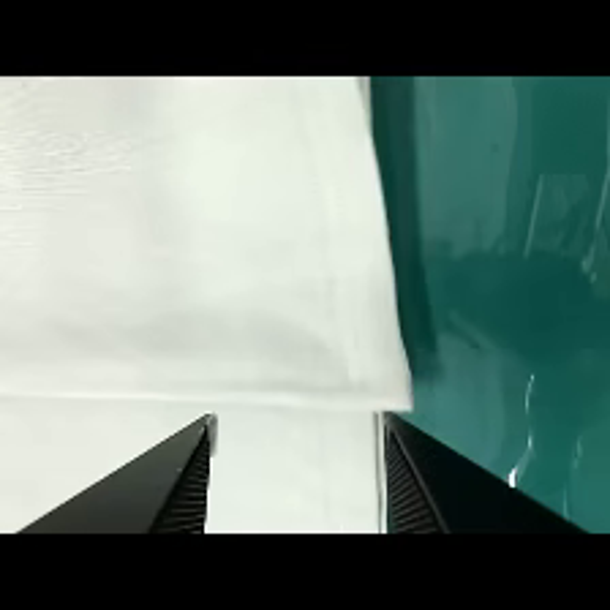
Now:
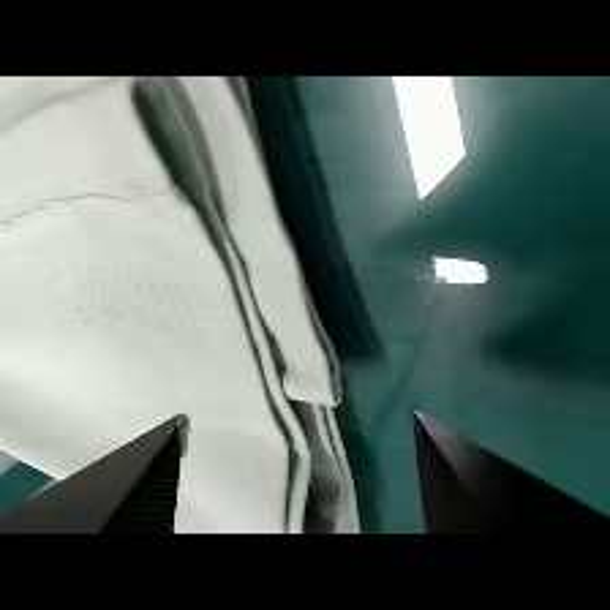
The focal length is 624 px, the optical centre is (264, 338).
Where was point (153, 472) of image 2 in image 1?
on the gripper
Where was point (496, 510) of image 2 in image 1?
on the gripper
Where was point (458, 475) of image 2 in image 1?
on the gripper
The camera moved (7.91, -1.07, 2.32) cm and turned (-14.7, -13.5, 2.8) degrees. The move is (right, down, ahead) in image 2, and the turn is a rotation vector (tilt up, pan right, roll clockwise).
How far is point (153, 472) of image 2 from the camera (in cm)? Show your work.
In image 1: it moves with the camera, so can't triangulate
Estimated depth: about 13.8 cm
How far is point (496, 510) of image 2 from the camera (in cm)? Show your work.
In image 1: it moves with the camera, so can't triangulate
Estimated depth: about 12.2 cm
